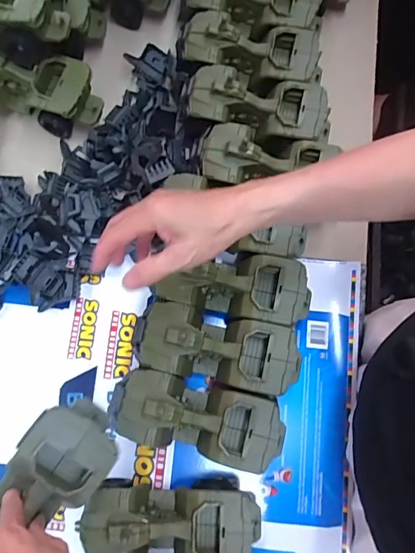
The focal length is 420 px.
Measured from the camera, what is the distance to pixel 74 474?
0.378 meters

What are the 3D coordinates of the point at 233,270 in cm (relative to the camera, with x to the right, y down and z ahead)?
(3.2, -0.6, 53.3)

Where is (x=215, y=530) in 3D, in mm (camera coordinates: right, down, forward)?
(9, 274, 437)

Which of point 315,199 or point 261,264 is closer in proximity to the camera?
point 315,199

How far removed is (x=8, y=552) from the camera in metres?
0.286

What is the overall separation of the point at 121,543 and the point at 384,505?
0.816ft

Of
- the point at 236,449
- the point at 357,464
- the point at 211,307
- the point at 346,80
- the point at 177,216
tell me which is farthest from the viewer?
the point at 346,80

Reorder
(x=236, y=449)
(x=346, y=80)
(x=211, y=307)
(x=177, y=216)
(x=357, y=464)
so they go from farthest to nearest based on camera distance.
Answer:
1. (x=346, y=80)
2. (x=211, y=307)
3. (x=236, y=449)
4. (x=357, y=464)
5. (x=177, y=216)

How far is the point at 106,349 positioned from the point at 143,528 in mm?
209

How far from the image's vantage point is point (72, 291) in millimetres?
523

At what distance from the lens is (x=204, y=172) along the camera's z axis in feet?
1.742

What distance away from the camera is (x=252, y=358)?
0.489 metres

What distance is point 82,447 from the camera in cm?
36.6

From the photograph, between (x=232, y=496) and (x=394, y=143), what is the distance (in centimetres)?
36.5

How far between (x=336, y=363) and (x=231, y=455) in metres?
0.188

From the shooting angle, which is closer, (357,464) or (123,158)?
(357,464)

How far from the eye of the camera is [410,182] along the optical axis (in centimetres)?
35.0

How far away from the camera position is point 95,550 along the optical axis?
0.399m

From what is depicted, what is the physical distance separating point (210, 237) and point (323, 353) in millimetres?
279

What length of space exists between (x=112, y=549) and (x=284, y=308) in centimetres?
30.8

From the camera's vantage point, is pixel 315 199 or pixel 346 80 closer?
pixel 315 199

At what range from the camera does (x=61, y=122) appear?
56.6 centimetres

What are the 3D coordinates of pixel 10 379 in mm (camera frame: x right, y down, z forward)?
(-245, 129, 508)
